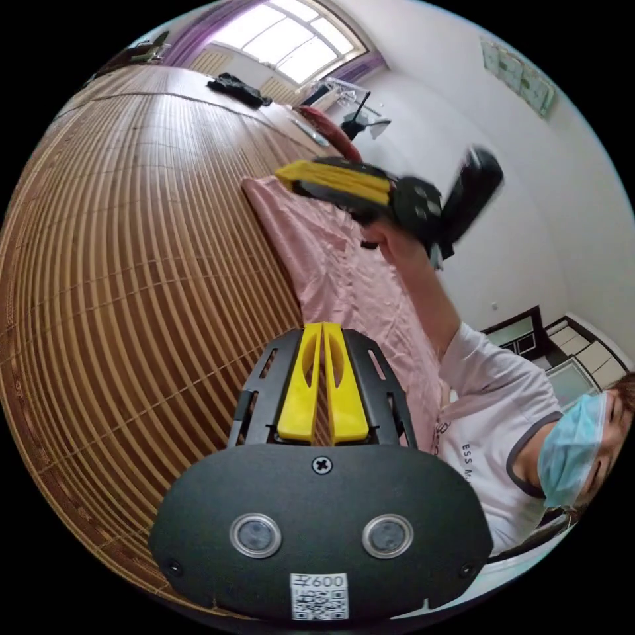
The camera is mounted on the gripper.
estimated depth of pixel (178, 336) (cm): 12.8
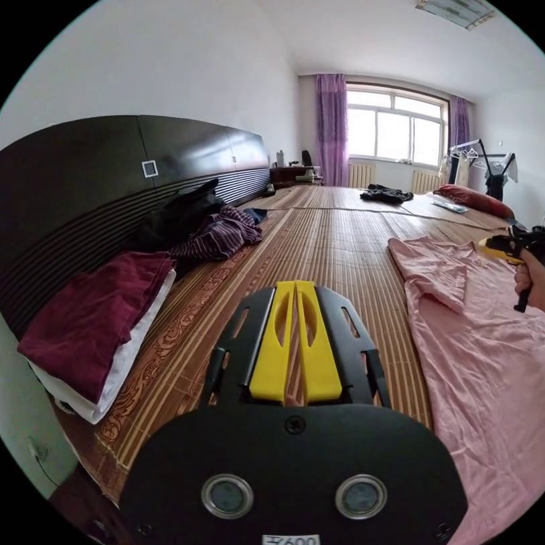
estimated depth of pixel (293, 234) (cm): 72.2
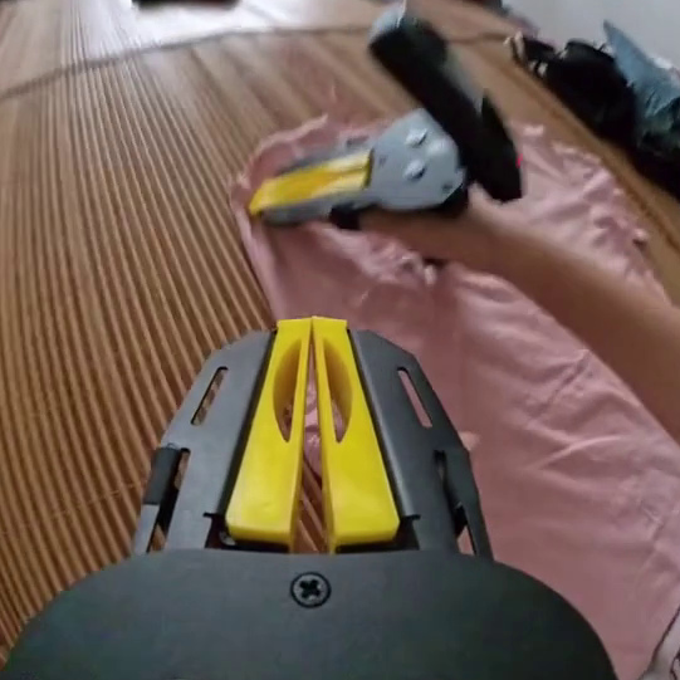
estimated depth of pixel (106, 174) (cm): 33.3
